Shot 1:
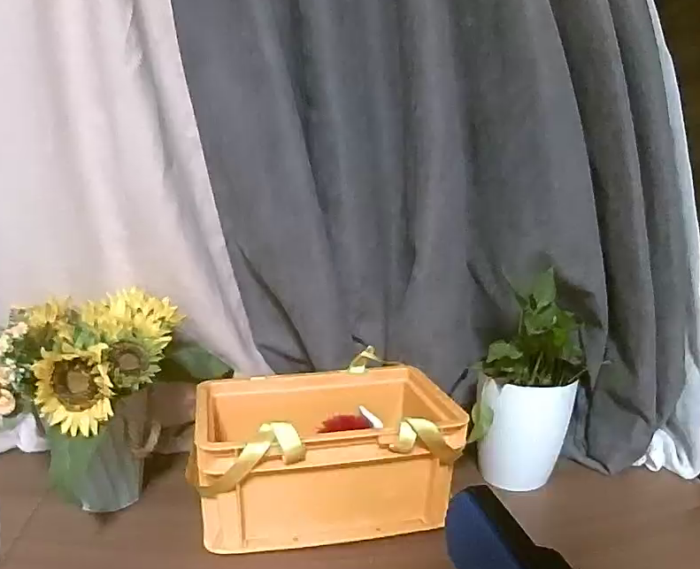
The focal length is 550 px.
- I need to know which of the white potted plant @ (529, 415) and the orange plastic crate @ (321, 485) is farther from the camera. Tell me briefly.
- Looks like the white potted plant.
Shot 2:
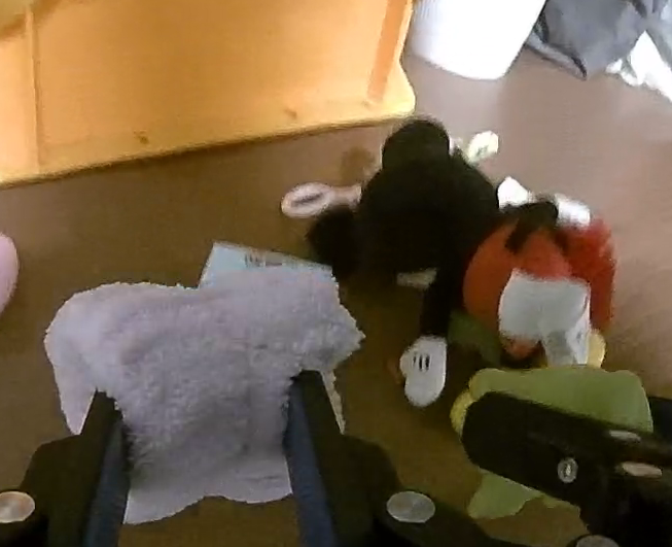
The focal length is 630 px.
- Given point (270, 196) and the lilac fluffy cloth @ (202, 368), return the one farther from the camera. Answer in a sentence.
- Point (270, 196) is the more distant one.
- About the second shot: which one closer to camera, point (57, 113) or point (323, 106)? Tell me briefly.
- Point (57, 113), I think.
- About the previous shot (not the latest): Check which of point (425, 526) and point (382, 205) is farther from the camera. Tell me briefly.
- Looks like point (382, 205).
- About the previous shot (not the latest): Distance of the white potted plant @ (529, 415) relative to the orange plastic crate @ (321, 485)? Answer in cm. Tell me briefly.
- About 27.5 centimeters, straight-line.
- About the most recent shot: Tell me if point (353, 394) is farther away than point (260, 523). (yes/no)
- Yes.
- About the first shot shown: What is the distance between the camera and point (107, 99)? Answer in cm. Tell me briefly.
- Roughly 63.0 centimeters from the viewpoint.
